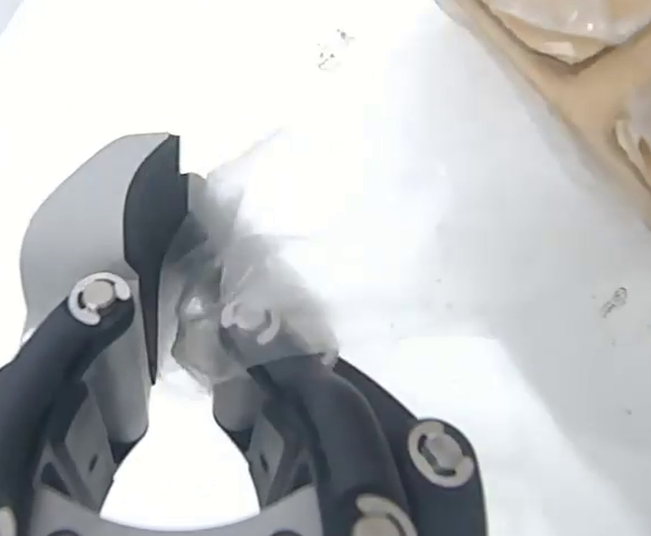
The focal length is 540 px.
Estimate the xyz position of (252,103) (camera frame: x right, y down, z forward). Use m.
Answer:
(-0.040, -0.096, 0.306)

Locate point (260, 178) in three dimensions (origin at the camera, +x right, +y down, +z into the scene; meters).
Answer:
(-0.035, -0.050, 0.303)

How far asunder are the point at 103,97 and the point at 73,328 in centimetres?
33.8

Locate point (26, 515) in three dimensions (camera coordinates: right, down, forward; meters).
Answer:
(-0.035, 0.030, 0.061)

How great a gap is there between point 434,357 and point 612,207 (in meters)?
0.09

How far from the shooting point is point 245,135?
1.012 ft

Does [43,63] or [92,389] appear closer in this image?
[92,389]

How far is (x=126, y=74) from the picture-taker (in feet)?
1.16

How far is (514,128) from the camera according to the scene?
0.25 meters

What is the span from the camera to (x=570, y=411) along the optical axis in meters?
0.24

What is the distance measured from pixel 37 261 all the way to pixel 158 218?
0.03 meters

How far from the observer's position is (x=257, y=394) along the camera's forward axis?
0.09m

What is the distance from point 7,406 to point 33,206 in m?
0.40

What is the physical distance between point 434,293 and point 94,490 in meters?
0.20

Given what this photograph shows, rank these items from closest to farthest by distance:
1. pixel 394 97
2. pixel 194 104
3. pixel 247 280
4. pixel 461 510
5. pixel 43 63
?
pixel 461 510 < pixel 247 280 < pixel 394 97 < pixel 194 104 < pixel 43 63

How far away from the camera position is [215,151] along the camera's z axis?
31.9cm

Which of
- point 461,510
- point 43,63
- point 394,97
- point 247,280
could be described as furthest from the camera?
point 43,63

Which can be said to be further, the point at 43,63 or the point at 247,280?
the point at 43,63

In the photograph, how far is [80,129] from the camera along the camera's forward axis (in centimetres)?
37.7

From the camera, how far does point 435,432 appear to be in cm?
8.8

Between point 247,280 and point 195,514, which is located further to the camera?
point 195,514

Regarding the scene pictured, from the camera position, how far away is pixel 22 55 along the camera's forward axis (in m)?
0.41

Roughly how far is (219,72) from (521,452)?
24.6 centimetres
